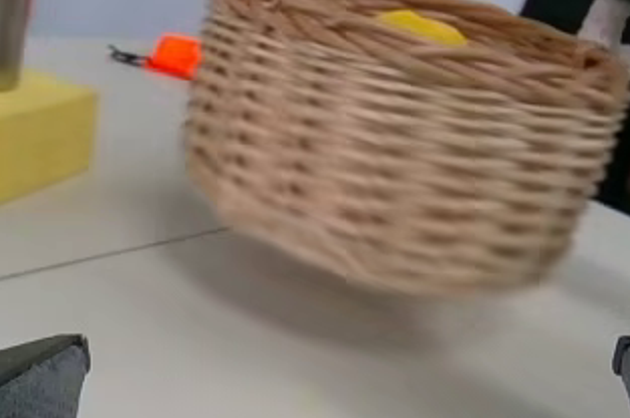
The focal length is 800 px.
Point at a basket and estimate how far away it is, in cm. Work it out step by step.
Pixel: (417, 165)
Edges: (209, 0), (599, 179)
Apparent span = sqrt((599 - 209)^2 + (179 - 0)^2) = 429 px
Physical span ≈ 16.9 cm
Depth = focal length * physical span / apparent span = 800 * 16.9 / 429 = 31.5 cm
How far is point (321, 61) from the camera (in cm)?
28.9
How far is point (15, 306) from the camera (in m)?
0.33
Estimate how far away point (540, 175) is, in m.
0.30
